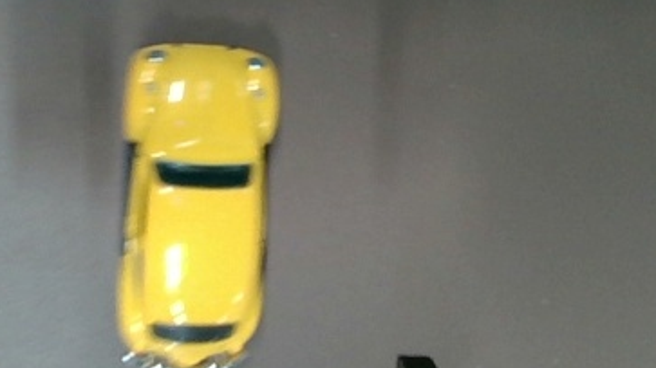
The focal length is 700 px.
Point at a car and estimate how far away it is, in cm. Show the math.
Position in the image: (196, 230)
Edge pixels: (125, 207), (266, 211)
Span in pixels = √((266 - 125)² + (211 - 207)²) = 141 px
Physical span ≈ 4.2 cm
Depth = focal length × physical span / span in pixels = 700 × 4.2 / 141 = 20.9 cm
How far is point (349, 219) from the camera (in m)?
0.243
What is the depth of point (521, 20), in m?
0.242
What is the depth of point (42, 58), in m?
0.221
